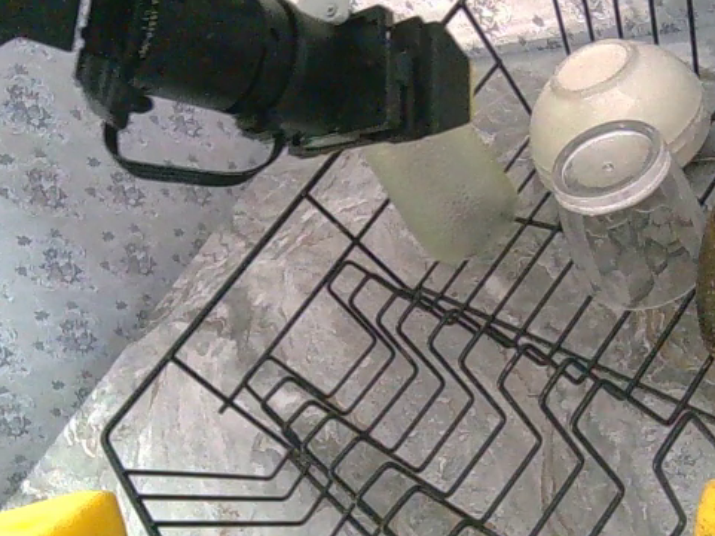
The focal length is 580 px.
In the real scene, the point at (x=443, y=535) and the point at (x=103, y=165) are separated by 0.585 metres, point to point.
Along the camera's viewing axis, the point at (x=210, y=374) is 0.556 metres out.
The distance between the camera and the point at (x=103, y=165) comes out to 0.706 metres.
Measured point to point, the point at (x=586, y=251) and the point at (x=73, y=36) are 0.243 metres apart.
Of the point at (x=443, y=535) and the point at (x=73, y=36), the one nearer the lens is the point at (x=73, y=36).
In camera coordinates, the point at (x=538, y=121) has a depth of 0.378 metres.
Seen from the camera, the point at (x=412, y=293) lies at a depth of 0.448 metres.
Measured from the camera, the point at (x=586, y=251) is 0.294 metres away.
